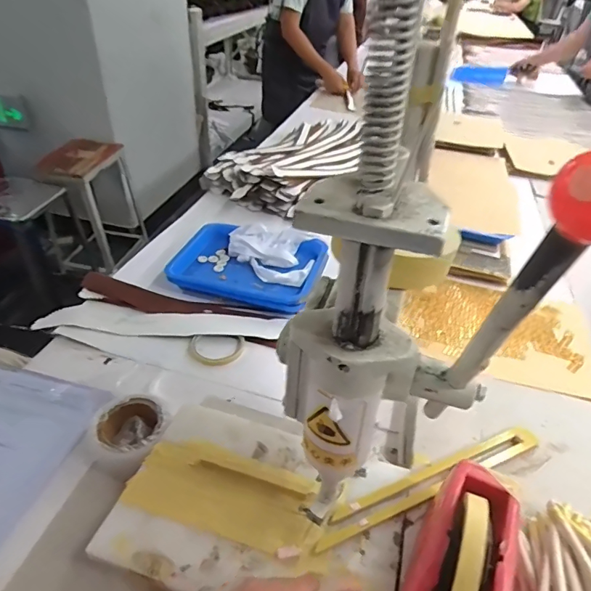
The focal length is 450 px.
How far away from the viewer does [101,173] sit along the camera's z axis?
1.579 m

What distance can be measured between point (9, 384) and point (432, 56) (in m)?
0.669

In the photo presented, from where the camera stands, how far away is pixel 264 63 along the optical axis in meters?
1.857

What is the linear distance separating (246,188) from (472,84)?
1.512 metres

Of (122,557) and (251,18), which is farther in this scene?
(251,18)

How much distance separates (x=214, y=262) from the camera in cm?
88.3

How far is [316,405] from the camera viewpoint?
1.107ft

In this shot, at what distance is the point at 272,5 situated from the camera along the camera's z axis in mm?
1733

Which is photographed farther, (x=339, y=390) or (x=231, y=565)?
(x=231, y=565)

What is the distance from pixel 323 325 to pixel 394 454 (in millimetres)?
369

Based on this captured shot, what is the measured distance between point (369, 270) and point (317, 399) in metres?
0.121

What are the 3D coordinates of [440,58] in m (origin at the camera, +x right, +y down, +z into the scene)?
(0.097, -0.159, 0.300)

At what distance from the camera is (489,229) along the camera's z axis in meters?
0.971

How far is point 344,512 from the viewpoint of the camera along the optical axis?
473 millimetres

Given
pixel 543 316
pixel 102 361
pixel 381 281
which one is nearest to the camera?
pixel 381 281

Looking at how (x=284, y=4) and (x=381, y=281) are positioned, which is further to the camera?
(x=284, y=4)

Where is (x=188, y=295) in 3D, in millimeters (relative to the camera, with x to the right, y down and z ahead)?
(-196, 1, 821)

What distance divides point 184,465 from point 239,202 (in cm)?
69.6

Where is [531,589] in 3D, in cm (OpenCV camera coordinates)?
(21.8, 27.1, 41.4)

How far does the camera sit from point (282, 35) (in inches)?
71.25

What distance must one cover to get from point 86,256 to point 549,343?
1573 millimetres

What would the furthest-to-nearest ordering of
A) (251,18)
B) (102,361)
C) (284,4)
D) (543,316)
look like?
(251,18), (284,4), (543,316), (102,361)

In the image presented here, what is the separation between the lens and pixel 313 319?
32.0 centimetres
